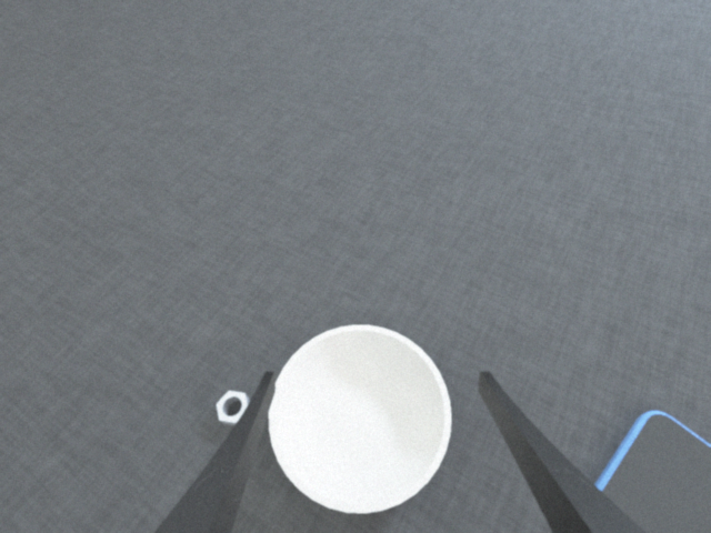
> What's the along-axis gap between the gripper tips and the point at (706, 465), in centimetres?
3.0
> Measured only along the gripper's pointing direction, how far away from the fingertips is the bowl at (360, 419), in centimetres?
5.7
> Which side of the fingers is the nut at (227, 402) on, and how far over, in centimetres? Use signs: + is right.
-8.0
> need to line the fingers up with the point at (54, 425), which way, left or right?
left
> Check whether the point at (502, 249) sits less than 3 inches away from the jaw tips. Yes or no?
no
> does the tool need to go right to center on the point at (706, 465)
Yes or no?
yes
